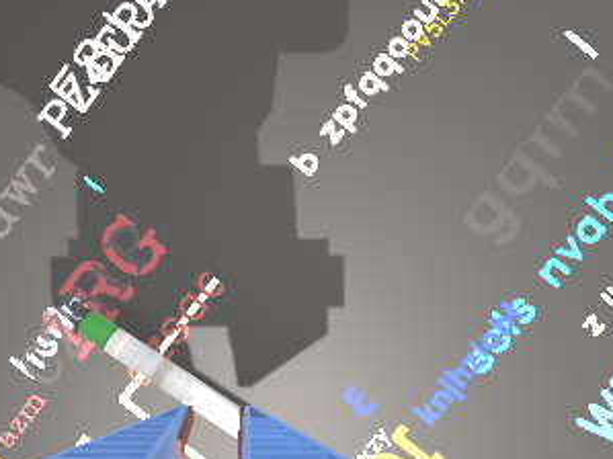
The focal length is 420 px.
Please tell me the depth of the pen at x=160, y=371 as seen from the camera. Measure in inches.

5.2 in

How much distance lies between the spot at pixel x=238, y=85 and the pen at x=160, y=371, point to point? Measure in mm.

103 mm

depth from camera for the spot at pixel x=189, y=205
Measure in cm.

14.8 cm

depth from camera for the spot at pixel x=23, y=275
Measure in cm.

13.7 cm

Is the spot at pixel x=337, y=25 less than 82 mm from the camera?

no

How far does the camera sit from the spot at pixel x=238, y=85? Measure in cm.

15.4 cm

